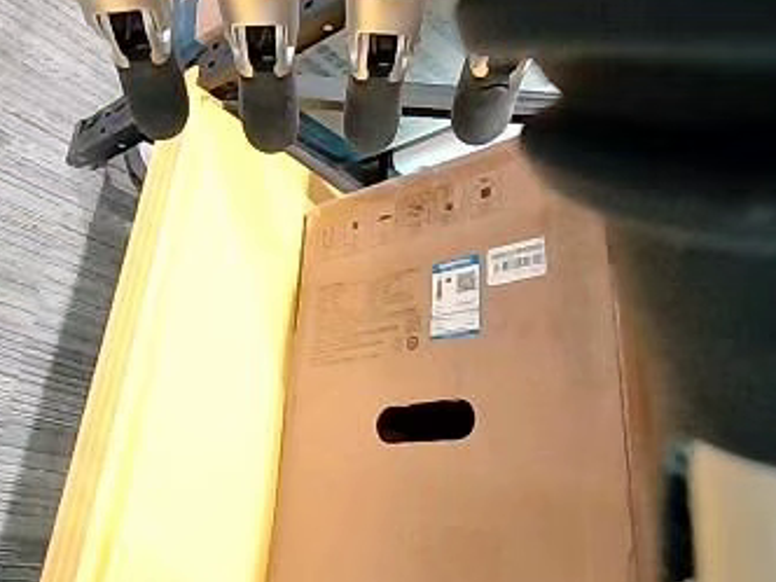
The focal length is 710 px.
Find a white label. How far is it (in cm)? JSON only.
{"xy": [520, 260], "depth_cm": 49.9}
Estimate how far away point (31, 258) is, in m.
0.651
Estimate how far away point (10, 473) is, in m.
0.600
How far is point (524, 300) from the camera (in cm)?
48.5
